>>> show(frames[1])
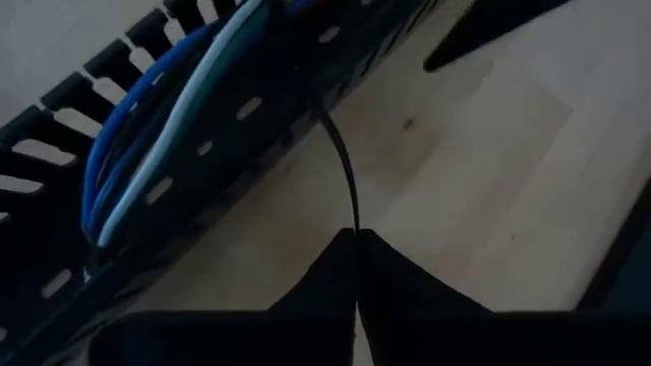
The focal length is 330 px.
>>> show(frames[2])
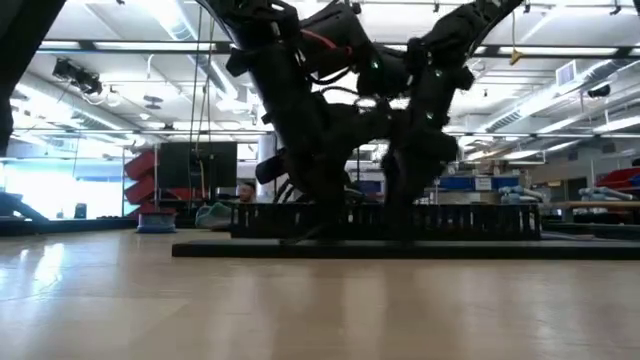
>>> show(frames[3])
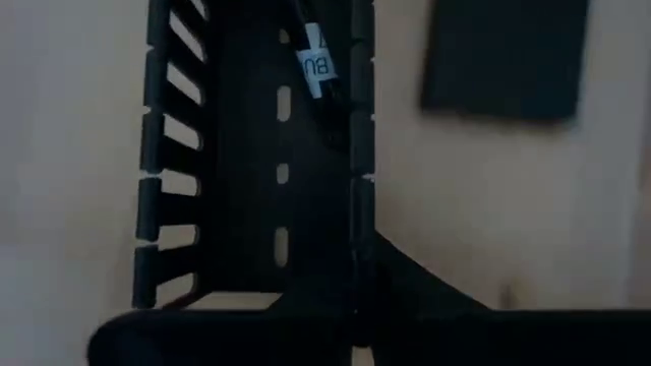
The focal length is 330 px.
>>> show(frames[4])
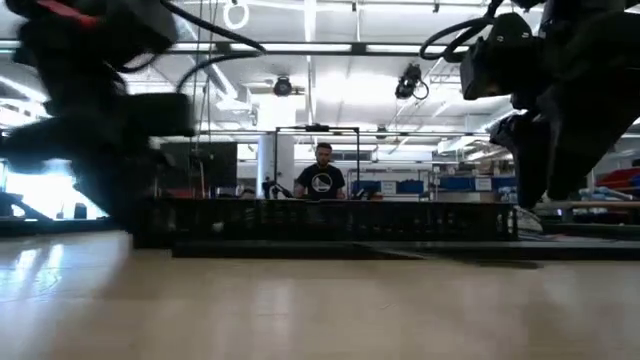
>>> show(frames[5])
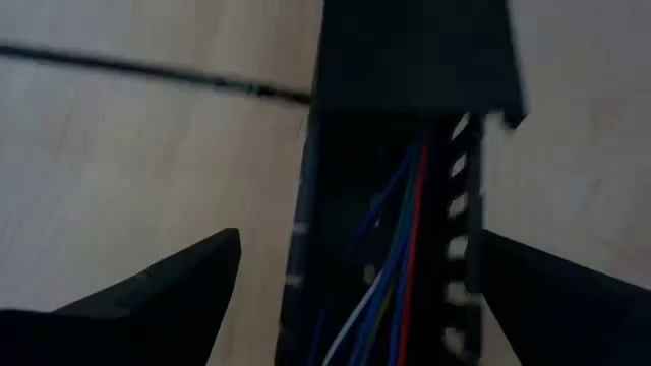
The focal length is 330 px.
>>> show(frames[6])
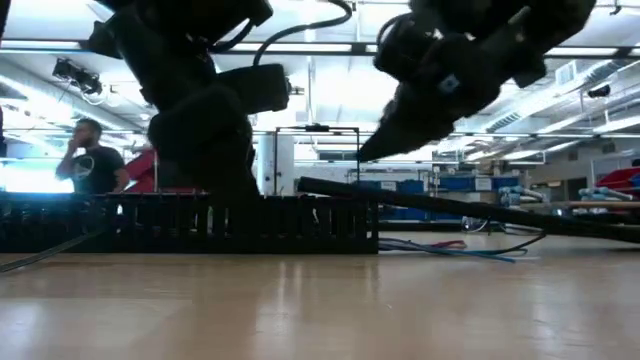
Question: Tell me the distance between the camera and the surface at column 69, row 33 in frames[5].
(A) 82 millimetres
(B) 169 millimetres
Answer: (B) 169 millimetres

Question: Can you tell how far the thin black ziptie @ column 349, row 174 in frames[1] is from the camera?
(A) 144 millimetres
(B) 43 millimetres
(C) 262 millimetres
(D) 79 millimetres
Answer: (A) 144 millimetres

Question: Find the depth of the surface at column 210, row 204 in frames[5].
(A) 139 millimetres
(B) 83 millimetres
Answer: (A) 139 millimetres

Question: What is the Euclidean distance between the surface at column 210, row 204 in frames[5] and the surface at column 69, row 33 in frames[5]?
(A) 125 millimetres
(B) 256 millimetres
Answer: (A) 125 millimetres

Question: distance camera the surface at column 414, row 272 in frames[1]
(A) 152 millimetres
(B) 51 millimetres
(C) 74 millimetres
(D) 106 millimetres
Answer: (C) 74 millimetres

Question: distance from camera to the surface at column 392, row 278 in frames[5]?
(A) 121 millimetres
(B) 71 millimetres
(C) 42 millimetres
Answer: (A) 121 millimetres

